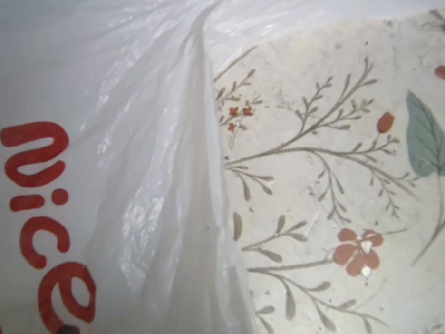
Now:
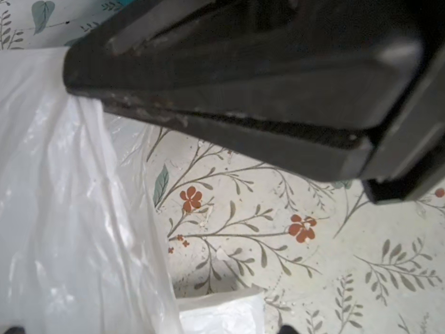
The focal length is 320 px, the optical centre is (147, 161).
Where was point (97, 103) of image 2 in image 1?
moved
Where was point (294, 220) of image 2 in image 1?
[344, 237]
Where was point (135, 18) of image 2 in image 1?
moved
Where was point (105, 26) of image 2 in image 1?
moved
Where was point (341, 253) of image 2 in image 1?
[425, 290]
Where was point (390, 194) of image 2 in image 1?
moved
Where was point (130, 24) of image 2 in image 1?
moved
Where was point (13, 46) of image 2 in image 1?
out of view
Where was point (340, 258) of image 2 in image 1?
[423, 298]
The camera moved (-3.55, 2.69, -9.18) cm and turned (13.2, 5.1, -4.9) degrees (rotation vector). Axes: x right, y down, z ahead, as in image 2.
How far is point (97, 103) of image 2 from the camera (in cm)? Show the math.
In image 1: it moved, so can't triangulate
Depth by eye ≈ 9.4 cm
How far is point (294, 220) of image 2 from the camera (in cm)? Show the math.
In image 1: (344, 237)
Lens distortion: small, but non-square pixels can throw off triangulation
Depth by eye ≈ 21.5 cm
